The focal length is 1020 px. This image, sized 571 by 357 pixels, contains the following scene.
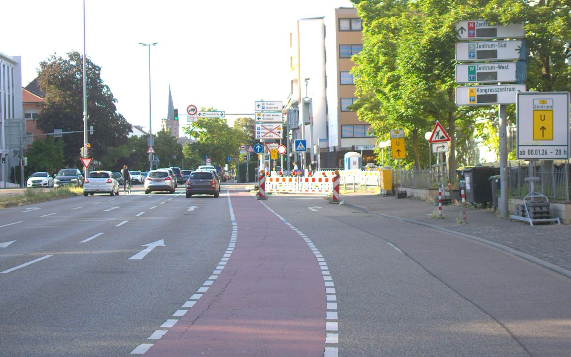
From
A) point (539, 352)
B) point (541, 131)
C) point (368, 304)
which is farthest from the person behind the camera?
point (541, 131)

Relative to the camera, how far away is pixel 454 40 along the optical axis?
26.4 m

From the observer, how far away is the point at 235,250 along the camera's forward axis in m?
18.5

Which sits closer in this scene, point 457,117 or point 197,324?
point 197,324

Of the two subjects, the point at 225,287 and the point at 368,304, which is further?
the point at 225,287

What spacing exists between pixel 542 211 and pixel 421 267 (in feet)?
29.4

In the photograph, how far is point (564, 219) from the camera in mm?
23561

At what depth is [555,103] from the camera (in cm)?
2419

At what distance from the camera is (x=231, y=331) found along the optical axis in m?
9.58

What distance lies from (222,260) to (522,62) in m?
18.3

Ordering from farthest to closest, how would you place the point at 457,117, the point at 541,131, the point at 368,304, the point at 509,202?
the point at 457,117
the point at 509,202
the point at 541,131
the point at 368,304

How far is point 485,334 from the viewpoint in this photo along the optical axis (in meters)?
9.50

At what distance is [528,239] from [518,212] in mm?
7325

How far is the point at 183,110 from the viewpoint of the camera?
230ft

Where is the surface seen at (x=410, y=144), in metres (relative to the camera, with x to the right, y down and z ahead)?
(5.52, -1.30, 44.24)

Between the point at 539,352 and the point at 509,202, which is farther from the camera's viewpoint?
the point at 509,202

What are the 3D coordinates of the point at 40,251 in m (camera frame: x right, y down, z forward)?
(-4.42, 1.38, 18.50)

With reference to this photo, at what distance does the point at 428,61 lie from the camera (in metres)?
27.2

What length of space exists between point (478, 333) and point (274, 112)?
6157 cm

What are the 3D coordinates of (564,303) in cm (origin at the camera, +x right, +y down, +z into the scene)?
(317, 144, 1150)

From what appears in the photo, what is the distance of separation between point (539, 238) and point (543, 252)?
2.45 metres

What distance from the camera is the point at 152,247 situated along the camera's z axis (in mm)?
19102

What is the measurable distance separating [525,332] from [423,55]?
60.8ft
